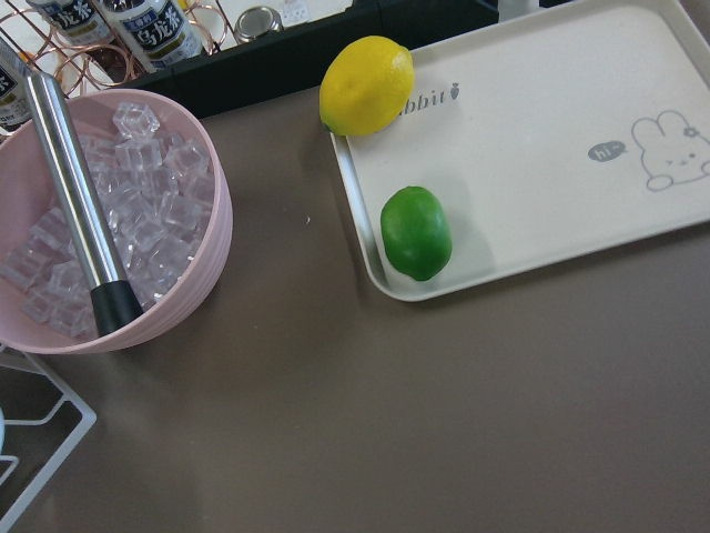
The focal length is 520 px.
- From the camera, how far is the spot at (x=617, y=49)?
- approximately 0.43 meters
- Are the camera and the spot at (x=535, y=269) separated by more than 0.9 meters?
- no
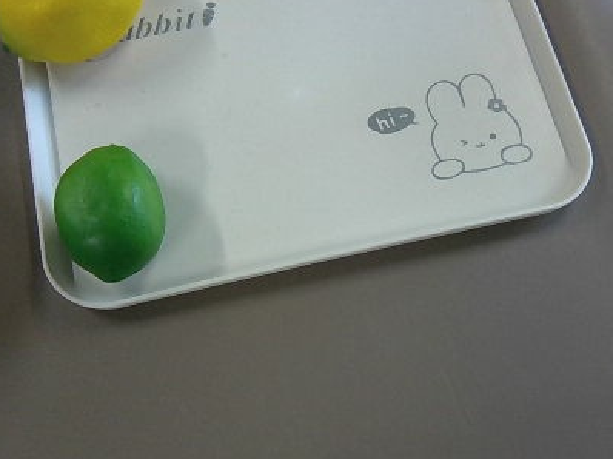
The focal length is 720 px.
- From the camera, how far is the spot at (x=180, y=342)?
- approximately 0.38 meters
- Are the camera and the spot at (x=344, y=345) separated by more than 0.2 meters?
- yes
